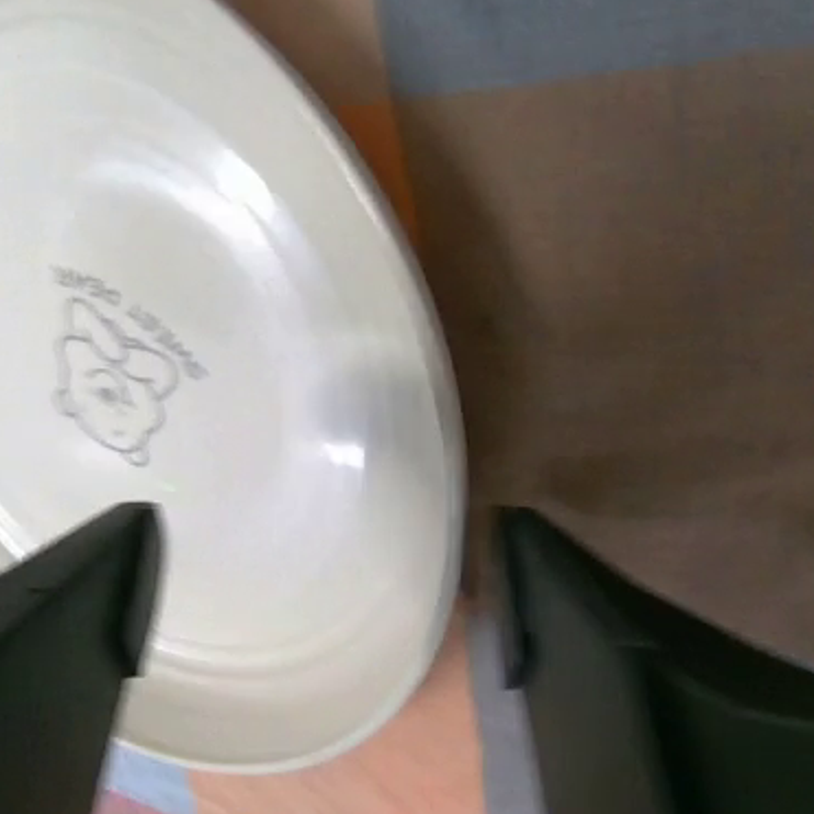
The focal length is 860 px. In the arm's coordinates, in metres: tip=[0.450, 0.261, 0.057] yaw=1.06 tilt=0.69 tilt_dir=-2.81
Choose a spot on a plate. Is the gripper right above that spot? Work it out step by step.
Plate: at (82, 266)
Where the gripper would land: (388, 472)
Offset right in the image ≈ -0.082 m
Offset up in the image ≈ 0.028 m
Image right, in the arm's axes = (cos(yaw), sin(yaw)) = (cos(1.06), sin(1.06)) = (0.489, 0.872)
Image up, in the arm's axes = (-sin(yaw), cos(yaw)) = (-0.872, 0.489)
Move = offset right × image right + offset up × image up = -0.082 × (0.489, 0.872) + 0.028 × (-0.872, 0.489) = (-0.065, -0.058) m
New position = tip + move = (0.450, 0.261) + (-0.065, -0.058) = (0.385, 0.203) m
Distance to move = √((-0.065)² + (-0.058)²) = 0.087 m
Lined up (within 0.02 m)? 0.087 ≥ 0.02, so no
